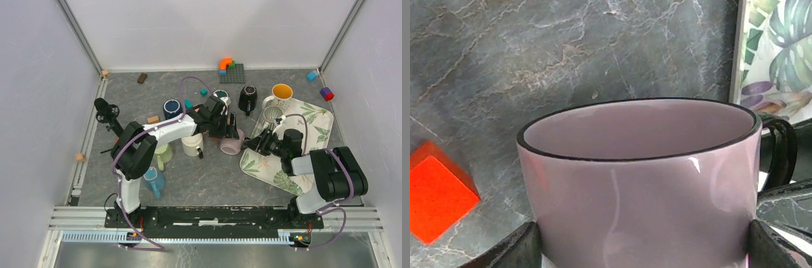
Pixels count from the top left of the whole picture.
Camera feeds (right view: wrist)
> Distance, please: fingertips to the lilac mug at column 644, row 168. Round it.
From the end effector fingertips to the lilac mug at column 644, row 168 it is 0.04 m.
